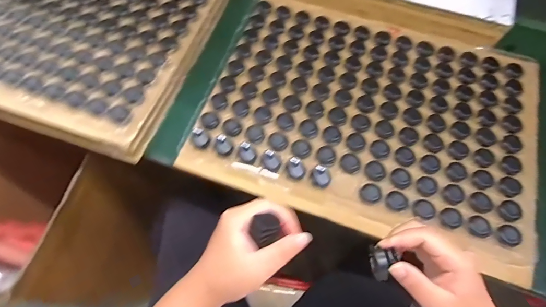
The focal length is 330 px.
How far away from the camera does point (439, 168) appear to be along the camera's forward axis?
1.569ft

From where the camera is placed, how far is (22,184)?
0.944 metres

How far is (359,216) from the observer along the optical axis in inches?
17.88

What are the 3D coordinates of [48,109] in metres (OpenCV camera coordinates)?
(-0.324, -0.064, 0.469)

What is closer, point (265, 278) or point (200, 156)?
point (265, 278)

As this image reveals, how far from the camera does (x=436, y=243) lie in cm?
30.2

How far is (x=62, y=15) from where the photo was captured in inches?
21.78

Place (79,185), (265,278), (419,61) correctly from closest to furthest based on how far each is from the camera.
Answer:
(265,278) → (419,61) → (79,185)

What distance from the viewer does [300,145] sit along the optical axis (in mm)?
496

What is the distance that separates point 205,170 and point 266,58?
0.743ft

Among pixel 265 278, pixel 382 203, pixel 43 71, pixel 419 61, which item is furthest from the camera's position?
pixel 419 61

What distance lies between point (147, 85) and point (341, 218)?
0.348m

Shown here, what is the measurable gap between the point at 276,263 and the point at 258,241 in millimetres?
26

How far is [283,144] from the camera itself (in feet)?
1.631

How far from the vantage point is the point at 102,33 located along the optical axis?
54.2 cm

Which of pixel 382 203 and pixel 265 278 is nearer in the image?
pixel 265 278

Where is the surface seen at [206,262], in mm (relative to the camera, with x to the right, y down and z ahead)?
(-60, 98, 293)

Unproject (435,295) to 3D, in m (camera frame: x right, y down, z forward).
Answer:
(0.145, 0.128, 0.292)

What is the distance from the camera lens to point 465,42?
1.840ft

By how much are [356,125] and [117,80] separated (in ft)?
1.232

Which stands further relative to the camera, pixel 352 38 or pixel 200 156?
pixel 352 38

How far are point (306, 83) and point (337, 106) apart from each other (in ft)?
0.219

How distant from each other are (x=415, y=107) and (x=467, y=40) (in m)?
0.165
